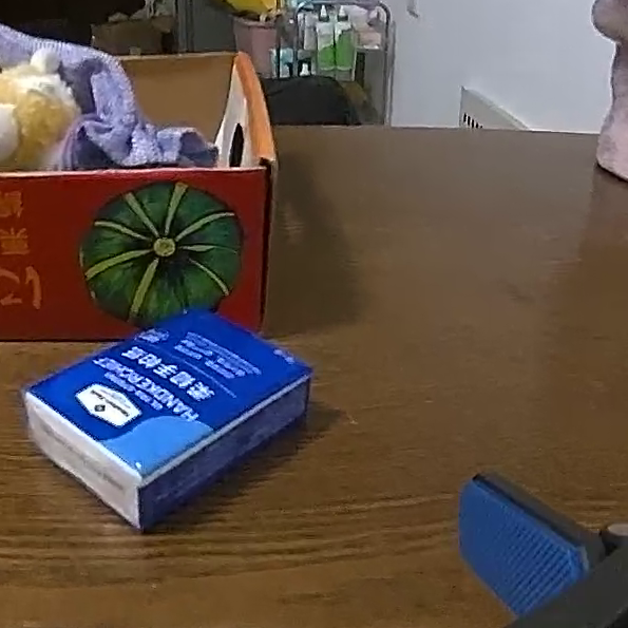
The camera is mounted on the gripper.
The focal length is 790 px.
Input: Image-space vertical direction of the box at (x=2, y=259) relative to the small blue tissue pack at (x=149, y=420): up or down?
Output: up
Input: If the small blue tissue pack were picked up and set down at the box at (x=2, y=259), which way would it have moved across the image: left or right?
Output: left
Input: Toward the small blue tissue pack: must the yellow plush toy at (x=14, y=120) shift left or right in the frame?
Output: right
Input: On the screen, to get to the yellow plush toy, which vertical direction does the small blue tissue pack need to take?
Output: up
